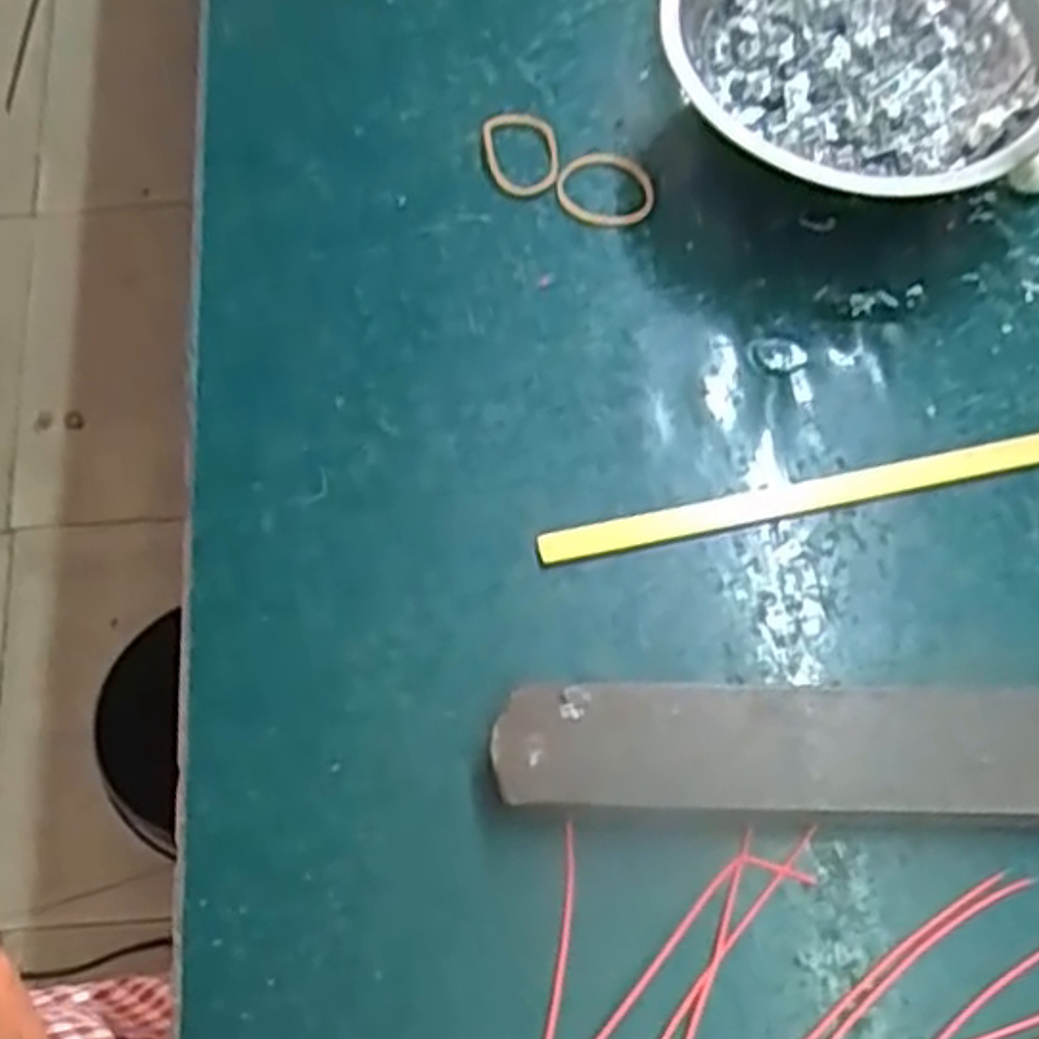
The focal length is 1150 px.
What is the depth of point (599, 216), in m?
0.376
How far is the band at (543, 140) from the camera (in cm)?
38.2
